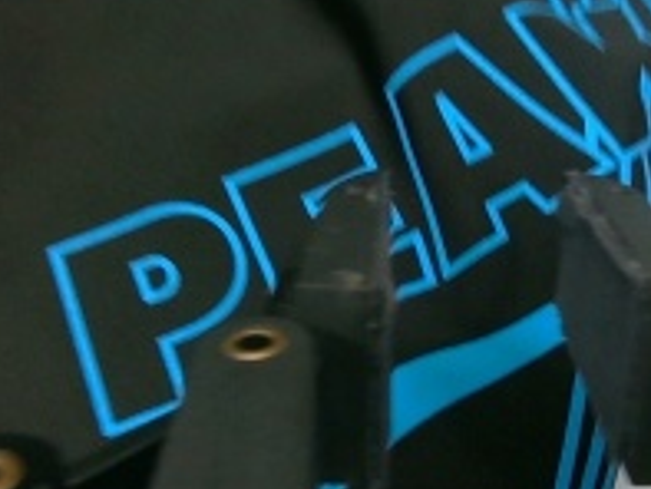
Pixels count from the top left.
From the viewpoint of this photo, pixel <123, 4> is 16.0 cm away.
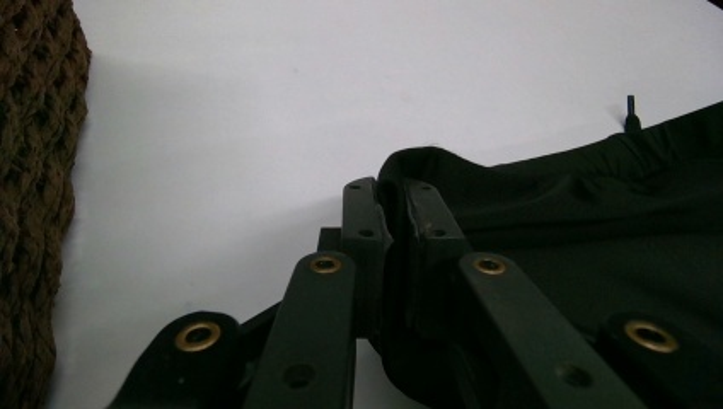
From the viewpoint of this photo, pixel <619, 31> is 31.8 cm away.
